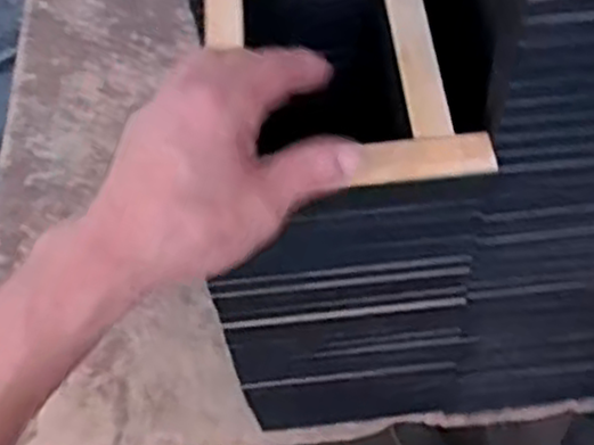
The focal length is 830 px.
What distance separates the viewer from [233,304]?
0.60 m

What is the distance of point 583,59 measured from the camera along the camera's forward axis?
1.305 feet

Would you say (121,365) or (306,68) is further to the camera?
(121,365)

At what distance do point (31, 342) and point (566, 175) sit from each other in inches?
12.46

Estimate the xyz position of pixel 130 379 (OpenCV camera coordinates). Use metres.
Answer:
(-0.175, 0.166, 0.887)

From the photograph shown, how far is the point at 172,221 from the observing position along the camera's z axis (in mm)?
373

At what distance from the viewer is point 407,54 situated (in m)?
0.51

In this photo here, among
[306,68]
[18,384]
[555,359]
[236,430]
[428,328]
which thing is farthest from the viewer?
[236,430]

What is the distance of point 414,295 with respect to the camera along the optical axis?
23.94 inches

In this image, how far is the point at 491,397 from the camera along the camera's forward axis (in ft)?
2.61

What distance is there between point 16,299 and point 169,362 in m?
0.53

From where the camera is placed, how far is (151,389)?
2.867 feet

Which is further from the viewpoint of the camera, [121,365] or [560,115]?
[121,365]

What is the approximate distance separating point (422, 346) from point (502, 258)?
0.13 meters

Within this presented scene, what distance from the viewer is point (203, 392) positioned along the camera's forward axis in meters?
0.88

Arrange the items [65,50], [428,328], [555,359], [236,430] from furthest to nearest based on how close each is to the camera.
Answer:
[65,50]
[236,430]
[555,359]
[428,328]

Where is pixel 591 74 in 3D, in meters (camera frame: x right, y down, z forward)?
(0.148, -0.075, 0.409)

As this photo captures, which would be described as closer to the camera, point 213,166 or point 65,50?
point 213,166

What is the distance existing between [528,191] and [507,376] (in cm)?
30.1

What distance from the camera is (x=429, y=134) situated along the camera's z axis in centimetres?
46.9

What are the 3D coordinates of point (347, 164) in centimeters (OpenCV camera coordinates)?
(2.5, -2.9, 41.6)

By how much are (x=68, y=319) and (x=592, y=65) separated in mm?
275

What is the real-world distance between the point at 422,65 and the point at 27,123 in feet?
2.46
